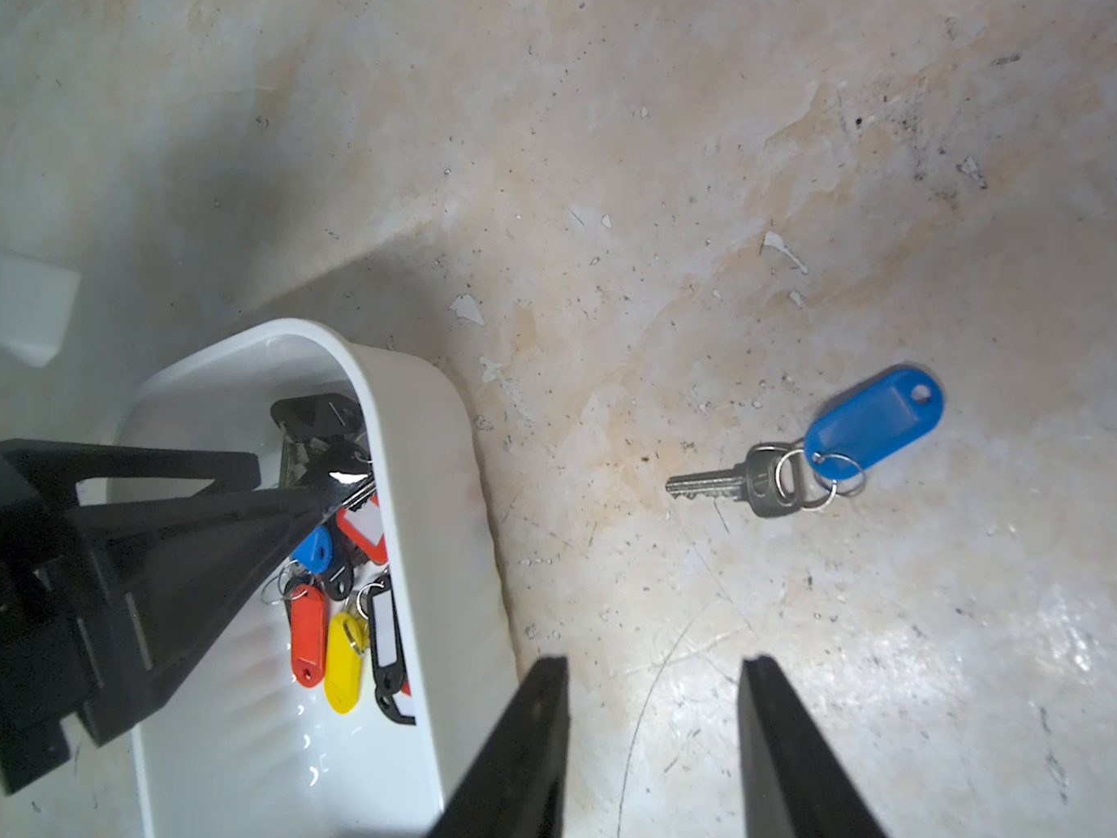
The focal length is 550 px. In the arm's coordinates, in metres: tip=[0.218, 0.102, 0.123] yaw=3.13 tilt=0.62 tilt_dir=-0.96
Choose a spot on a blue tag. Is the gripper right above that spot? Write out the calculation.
Blue tag: pixel (892, 414)
Where the gripper would land: (755, 537)
Offset right in the image ≈ 0.046 m
Offset up in the image ≈ 0.044 m
Image right, in the arm's axes = (cos(yaw), sin(yaw)) = (cos(3.13), sin(3.13)) = (-1.000, 0.012)
Image up, in the arm's axes = (-sin(yaw), cos(yaw)) = (-0.012, -1.000)
Move = offset right × image right + offset up × image up = 0.046 × (-1.000, 0.012) + 0.044 × (-0.012, -1.000) = (-0.047, -0.043) m
Goal = tip + move = (0.218, 0.102) + (-0.047, -0.043) = (0.171, 0.059) m
Distance to move = √((-0.047)² + (-0.043)²) = 0.064 m
Lined up (within 0.02 m)? 0.064 ≥ 0.02, so no
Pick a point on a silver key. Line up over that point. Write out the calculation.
Silver key: pixel (746, 481)
Where the gripper would land: (755, 537)
Offset right in the image ≈ -0.002 m
Offset up in the image ≈ 0.019 m
Image right, in the arm's axes = (cos(yaw), sin(yaw)) = (cos(3.13), sin(3.13)) = (-1.000, 0.012)
Image up, in the arm's axes = (-sin(yaw), cos(yaw)) = (-0.012, -1.000)
Move = offset right × image right + offset up × image up = -0.002 × (-1.000, 0.012) + 0.019 × (-0.012, -1.000) = (0.002, -0.019) m
Goal = tip + move = (0.218, 0.102) + (0.002, -0.019) = (0.220, 0.083) m
Distance to move = √(0.002² + (-0.019)²) = 0.019 m
Lined up to begin with (within 0.02 m)? 0.019 < 0.02, so yes
